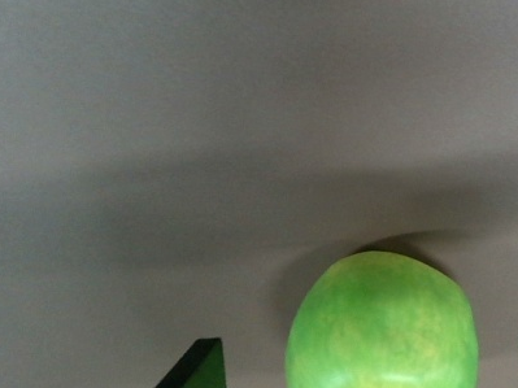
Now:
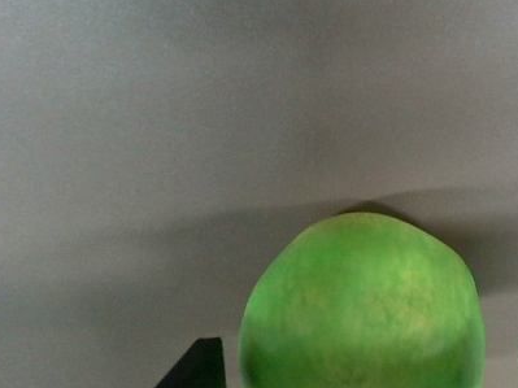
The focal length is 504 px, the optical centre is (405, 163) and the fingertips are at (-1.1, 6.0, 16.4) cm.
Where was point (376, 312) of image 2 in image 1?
[398, 342]
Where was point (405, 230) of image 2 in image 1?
[417, 269]
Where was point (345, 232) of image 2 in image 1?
[371, 273]
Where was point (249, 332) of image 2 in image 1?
[298, 354]
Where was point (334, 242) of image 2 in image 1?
[362, 282]
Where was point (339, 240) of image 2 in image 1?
[366, 281]
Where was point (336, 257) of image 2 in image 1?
[366, 297]
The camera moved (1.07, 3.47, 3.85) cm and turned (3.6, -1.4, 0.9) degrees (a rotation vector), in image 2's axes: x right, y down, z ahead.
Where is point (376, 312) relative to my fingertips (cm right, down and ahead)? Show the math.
Same point in image 1: (398, 342)
Lens distortion: small
Corrected for the turn = (398, 342) rotated by (-3.6, 1.4, -0.9) degrees = (413, 379)
Disparity in y = 379 − 312 = 67 px
Pixels from centre = 379 − 163 = 216 px
Depth = (focal length × move down − pixels from centre × move ahead) ÷ disparity = (504 × 3.47 − 216 × 3.85) ÷ 67 = (1748.88 − 831.6) ÷ 67 = 917.28 ÷ 67 = 13.7 cm
Right of the camera = (x − centre x) × depth ÷ focal length = (376 − 405) × 13.7 ÷ 504 = -0.8 cm
Down from the camera = (y − centre y) × depth ÷ focal length = (312 − 163) × 13.7 ÷ 504 = 4.1 cm
Offset = (right, down, depth) − fingertips = (-0.8, 4.1, 13.7) − (-1.1, 6.0, 16.4) = (0.3, -1.9, -2.7) cm
Would closing now pinch that exact spot? no
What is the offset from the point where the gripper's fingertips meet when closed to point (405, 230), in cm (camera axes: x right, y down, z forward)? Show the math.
Same point in image 1: (417, 269)
Lens distortion: small
Corrected for the turn = (417, 269) rotated by (-3.6, 1.4, -0.9) degrees = (432, 302)
Disparity in y = 302 − 230 = 72 px
Pixels from centre = 302 − 163 = 139 px
Depth = (focal length × move down − pixels from centre × move ahead) ÷ disparity = (504 × 3.47 − 139 × 3.85) ÷ 72 = (1748.88 − 535.15) ÷ 72 = 1213.73 ÷ 72 = 16.9 cm
Right of the camera = (x − centre x) × depth ÷ focal length = (405 − 405) × 16.9 ÷ 504 = 0.0 cm
Down from the camera = (y − centre y) × depth ÷ focal length = (230 − 163) × 16.9 ÷ 504 = 2.2 cm
Offset = (right, down, depth) − fingertips = (0.0, 2.2, 16.9) − (-1.1, 6.0, 16.4) = (1.1, -3.8, 0.5) cm
Would closing now pinch that exact spot? no
